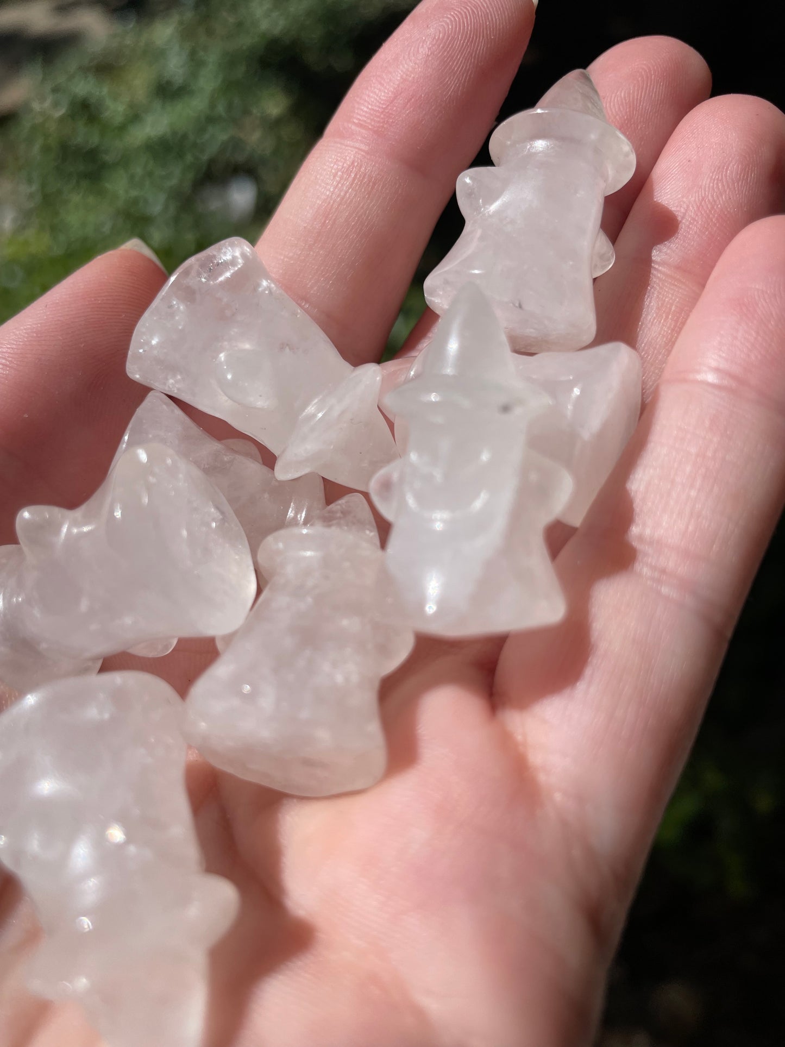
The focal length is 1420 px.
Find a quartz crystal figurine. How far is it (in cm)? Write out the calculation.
Location: (471, 485)
Opposite edges: (462, 290), (477, 632)
Size in the image = √((477 − 462)² + (632 − 290)²) = 342 px
True size ≈ 3.8 cm
Depth = focal length × true size ÷ size in the image = 1420 × 3.8 ÷ 342 = 15.8 cm
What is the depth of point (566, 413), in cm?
16.8
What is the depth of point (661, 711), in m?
0.155
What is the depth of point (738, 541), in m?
0.162
